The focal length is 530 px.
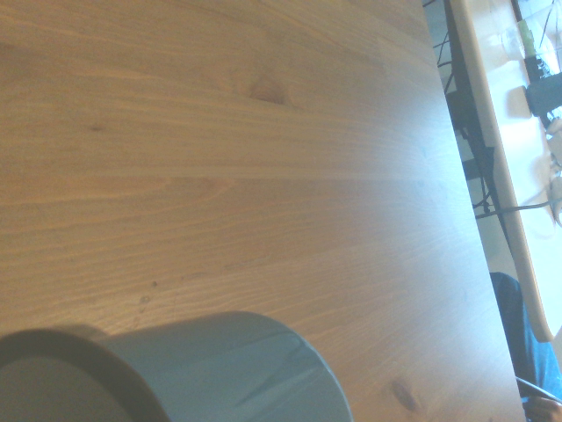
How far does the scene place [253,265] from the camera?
26.7 cm

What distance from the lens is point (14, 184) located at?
0.176m

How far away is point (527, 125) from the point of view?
963mm

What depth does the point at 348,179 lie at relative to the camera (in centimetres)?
37.5

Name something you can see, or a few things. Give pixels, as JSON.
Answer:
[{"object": "mug", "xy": [229, 370]}]

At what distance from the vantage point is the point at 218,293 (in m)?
0.242

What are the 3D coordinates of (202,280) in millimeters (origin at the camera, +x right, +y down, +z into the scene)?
(-34, 28, 236)

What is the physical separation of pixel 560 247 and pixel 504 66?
0.323m

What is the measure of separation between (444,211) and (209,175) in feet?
1.115

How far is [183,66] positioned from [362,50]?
23.6 cm

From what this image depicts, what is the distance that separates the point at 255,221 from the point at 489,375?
1.182ft

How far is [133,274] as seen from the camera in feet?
0.678

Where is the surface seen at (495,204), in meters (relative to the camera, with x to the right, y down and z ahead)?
(0.307, -0.018, 0.758)

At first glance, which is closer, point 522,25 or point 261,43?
point 261,43

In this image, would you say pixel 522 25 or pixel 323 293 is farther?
pixel 522 25

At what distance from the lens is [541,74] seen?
42.70 inches

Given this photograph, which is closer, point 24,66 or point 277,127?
point 24,66

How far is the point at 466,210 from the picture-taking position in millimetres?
591
